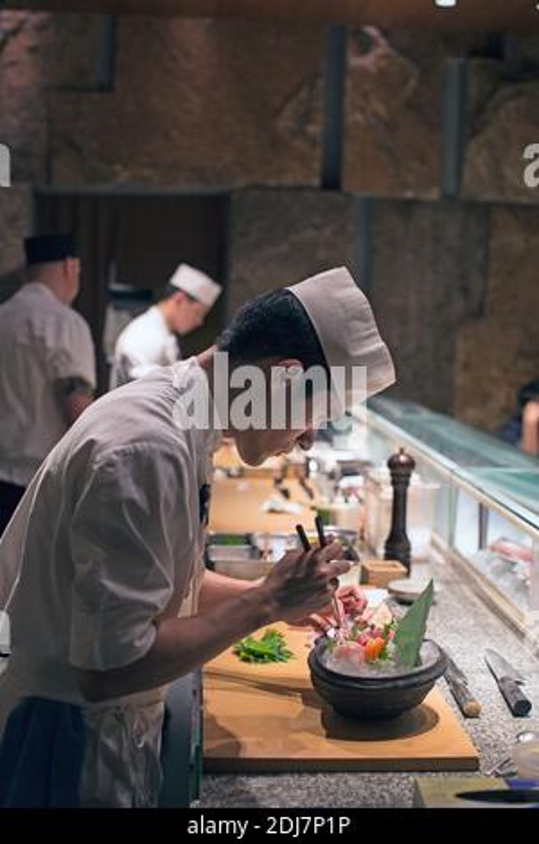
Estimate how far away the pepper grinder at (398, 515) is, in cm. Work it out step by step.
Endpoints: (401, 448), (398, 562)
True size ≈ 30.9 cm
Size in pixels = sqrt((401 - 398)^2 + (562 - 448)^2) = 114 px
Focal length ≈ 1040 px
Depth = focal length * true size / size in pixels = 1040 * 30.9 / 114 = 281.9 cm
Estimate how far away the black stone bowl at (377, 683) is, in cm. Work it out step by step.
Endpoints: (307, 665), (446, 668)
True size ≈ 23.9 cm
Size in pixels = sqrt((446 - 307)^2 + (668 - 665)^2) = 139 px
Depth = focal length * true size / size in pixels = 1040 * 23.9 / 139 = 178.8 cm
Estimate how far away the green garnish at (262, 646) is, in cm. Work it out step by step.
Endpoints: (233, 651), (291, 651)
True size ≈ 12.2 cm
Size in pixels = 291 - 233 = 58 px
Depth = focal length * true size / size in pixels = 1040 * 12.2 / 58 = 218.8 cm
